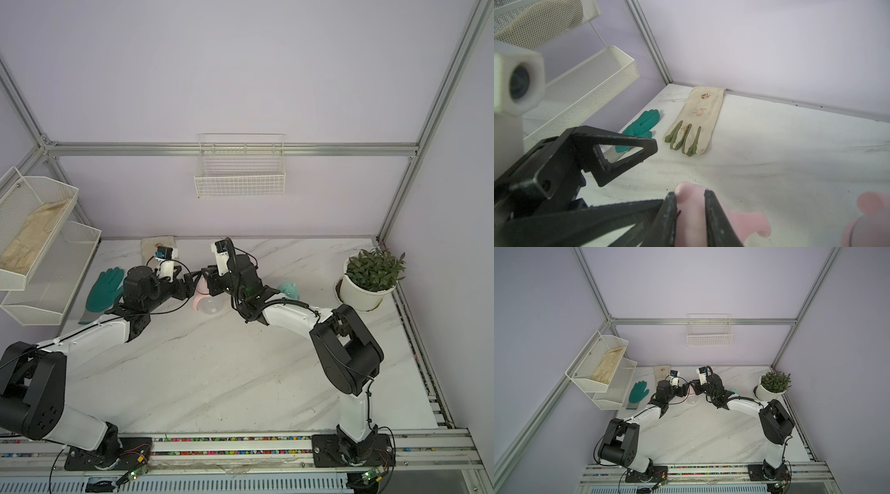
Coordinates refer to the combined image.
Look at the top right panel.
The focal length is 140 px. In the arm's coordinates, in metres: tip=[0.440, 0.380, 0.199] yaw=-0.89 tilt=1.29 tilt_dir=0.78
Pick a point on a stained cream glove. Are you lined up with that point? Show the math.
Stained cream glove: pixel (699, 119)
Spot straight below the gripper: (692, 202)
Gap right in the picture: about -0.030 m, after correcting for the viewing angle (in raw pixels, the point is right of the landing spot)
Gap up in the picture: about 0.263 m
Picture right, in the arm's axes = (cos(yaw), sin(yaw)) = (cos(-0.89), sin(-0.89)) = (0.629, -0.777)
Picture up, in the arm's axes = (-sin(yaw), cos(yaw)) = (0.777, 0.629)
Move = gap right * picture right + gap up * picture up = -0.030 * (0.629, -0.777) + 0.263 * (0.777, 0.629) = (0.185, 0.189) m
New position = tip + move = (0.440, 0.380) + (0.185, 0.189) = (0.625, 0.569) m
Distance to move = sqrt(0.185^2 + 0.189^2) = 0.264 m
Lined up (within 0.02 m)? 0.264 >= 0.02, so no
